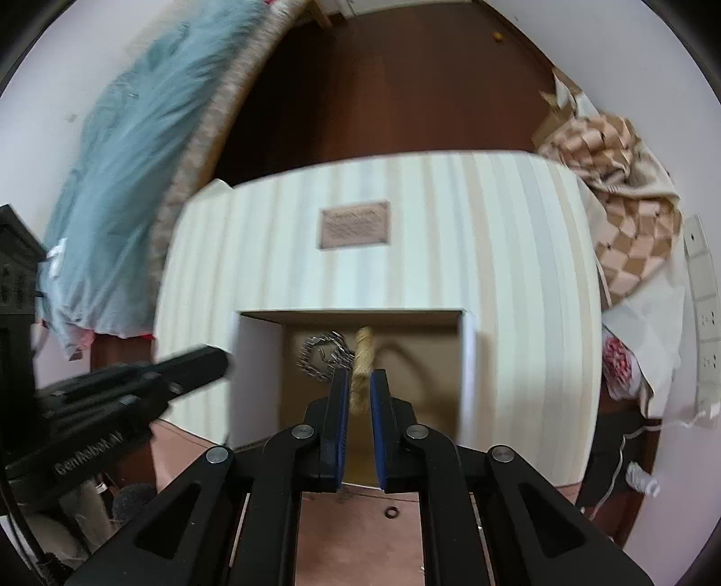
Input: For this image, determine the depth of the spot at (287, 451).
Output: Approx. 7.0cm
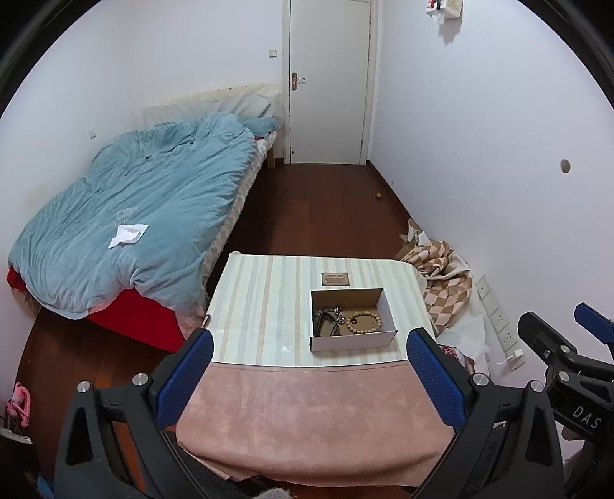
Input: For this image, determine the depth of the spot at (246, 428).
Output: Approx. 35.9cm
